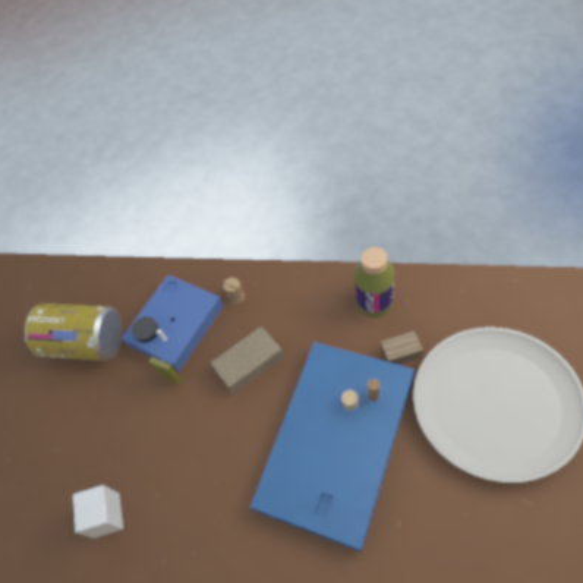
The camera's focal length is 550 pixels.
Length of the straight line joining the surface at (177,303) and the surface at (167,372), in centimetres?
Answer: 11.2 cm
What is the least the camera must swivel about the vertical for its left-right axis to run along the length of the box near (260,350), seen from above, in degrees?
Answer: 37°
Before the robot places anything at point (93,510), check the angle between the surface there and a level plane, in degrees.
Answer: 0°
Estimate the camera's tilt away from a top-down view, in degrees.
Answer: 33°
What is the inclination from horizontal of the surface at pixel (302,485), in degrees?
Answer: 0°
